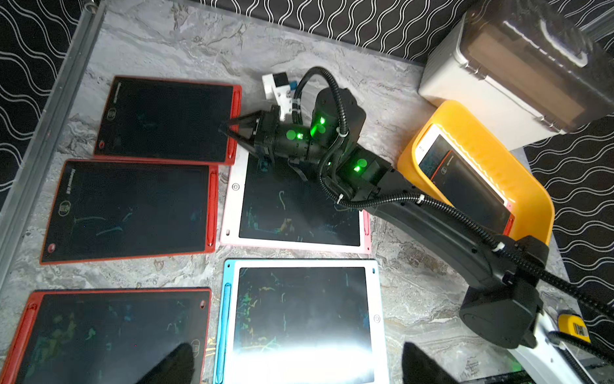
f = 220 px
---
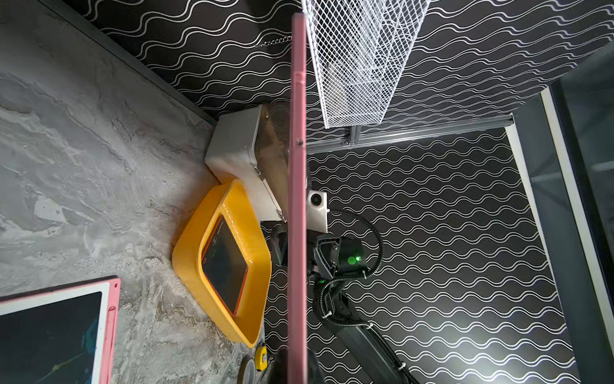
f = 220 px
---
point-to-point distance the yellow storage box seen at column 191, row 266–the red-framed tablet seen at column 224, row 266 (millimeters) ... 191
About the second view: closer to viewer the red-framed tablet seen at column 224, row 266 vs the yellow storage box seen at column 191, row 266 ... yellow storage box
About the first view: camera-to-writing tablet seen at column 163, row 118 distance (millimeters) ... 388
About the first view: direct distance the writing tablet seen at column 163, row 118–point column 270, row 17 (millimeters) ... 355
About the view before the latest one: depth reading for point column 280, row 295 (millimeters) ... 377
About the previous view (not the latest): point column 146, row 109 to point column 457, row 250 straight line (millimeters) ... 534
